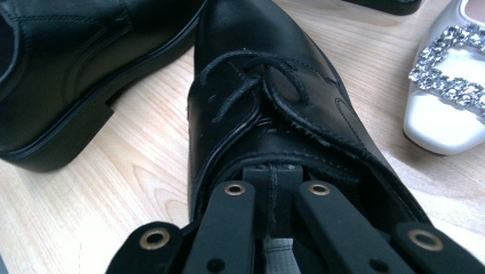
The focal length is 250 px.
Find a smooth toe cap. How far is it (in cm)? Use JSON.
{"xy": [445, 128], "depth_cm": 13.4}
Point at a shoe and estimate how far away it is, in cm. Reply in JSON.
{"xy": [79, 48], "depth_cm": 18.4}
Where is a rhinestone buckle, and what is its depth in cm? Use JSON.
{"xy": [462, 93], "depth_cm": 13.2}
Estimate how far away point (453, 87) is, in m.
0.13
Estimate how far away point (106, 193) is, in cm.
20.6
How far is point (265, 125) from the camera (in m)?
0.09
